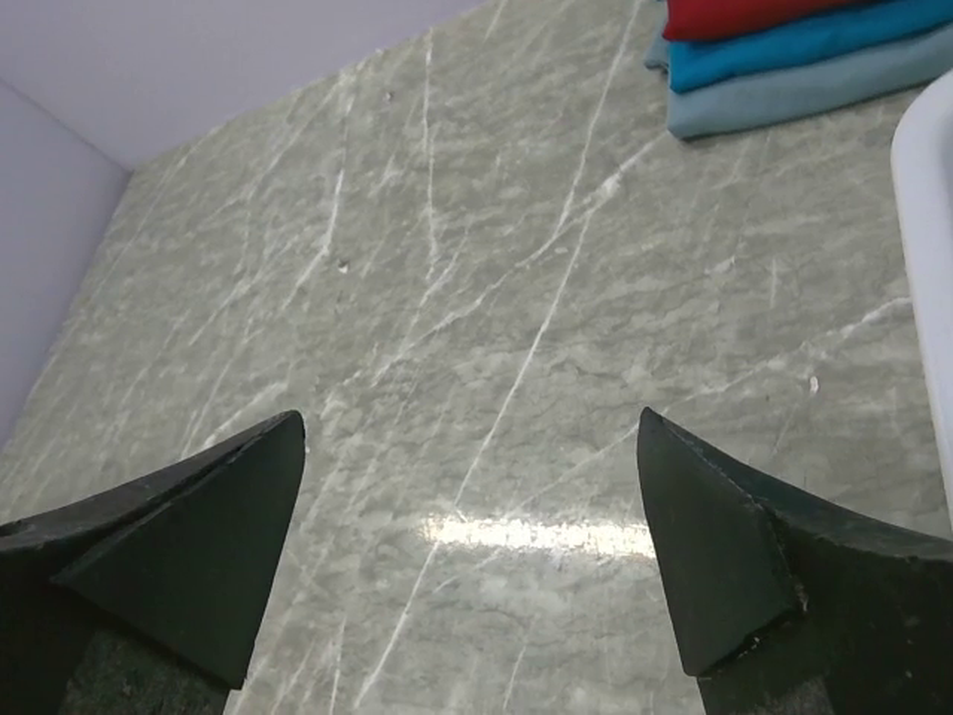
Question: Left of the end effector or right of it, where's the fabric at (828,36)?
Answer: right

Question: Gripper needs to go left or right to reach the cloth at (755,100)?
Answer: right

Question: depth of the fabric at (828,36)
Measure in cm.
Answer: 30.3 cm

